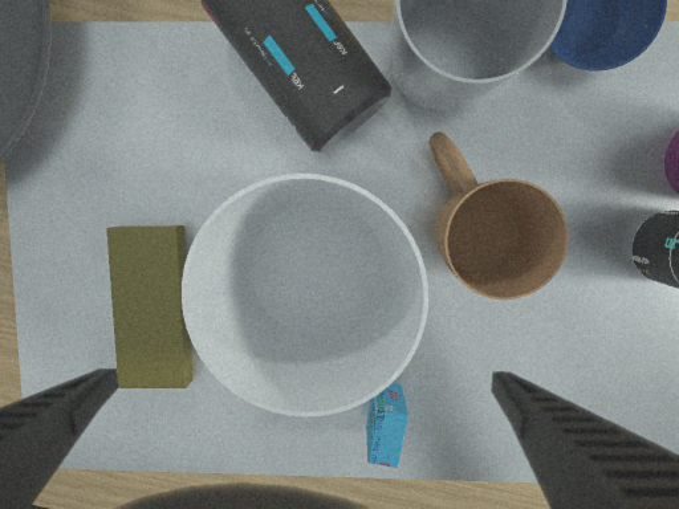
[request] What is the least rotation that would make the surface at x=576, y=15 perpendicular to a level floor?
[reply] ~90°.
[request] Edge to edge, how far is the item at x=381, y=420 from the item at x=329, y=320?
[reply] ~32 mm.
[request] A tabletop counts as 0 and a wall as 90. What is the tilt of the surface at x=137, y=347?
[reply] ~0°.
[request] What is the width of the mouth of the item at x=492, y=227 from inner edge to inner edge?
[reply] ~70 mm.
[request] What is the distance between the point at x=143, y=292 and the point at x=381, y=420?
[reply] ~193 mm.
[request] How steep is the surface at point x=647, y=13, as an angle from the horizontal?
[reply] ~59°.
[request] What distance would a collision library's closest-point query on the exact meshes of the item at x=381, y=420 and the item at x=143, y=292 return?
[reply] ~139 mm.
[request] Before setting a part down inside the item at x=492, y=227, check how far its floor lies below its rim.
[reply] ~68 mm.
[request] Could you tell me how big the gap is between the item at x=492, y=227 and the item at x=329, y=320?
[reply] ~19 mm.
